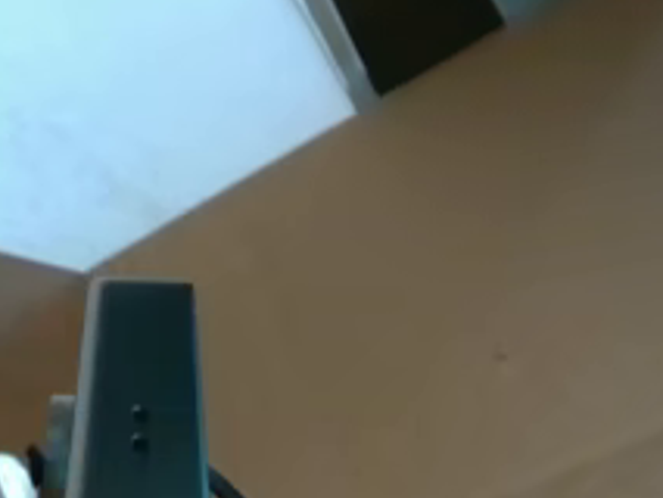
Prompt: At what distance from the camera does the spot at pixel <85, 225> appear? Tell me briefly.
Response: From the viewpoint of this photo, the spot at pixel <85, 225> is 100.8 cm away.

Prompt: What's the distance to the spot at pixel <73, 17> from the camera position? Tell me briefly.
Response: The distance between the lens and the spot at pixel <73, 17> is 63.0 cm.

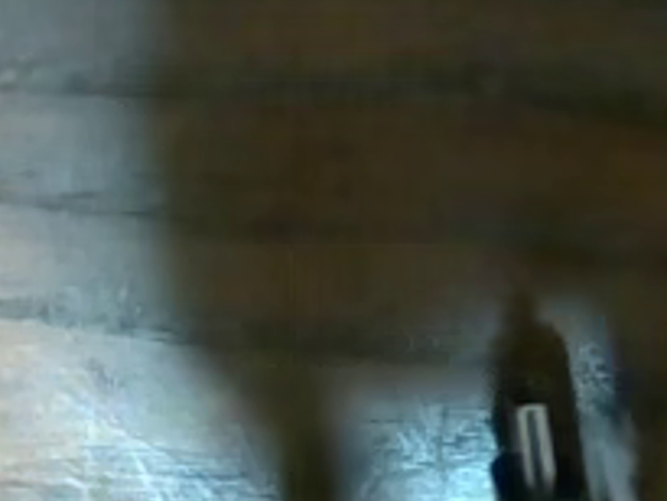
Prompt: At what distance from the camera does the spot at pixel <600, 60> appear? Tell me briefly.
Response: From the viewpoint of this photo, the spot at pixel <600, 60> is 7.2 cm away.

Prompt: What's the distance to the spot at pixel <434, 492> from the camera position? Tell me briefly.
Response: The distance between the lens and the spot at pixel <434, 492> is 9.0 cm.

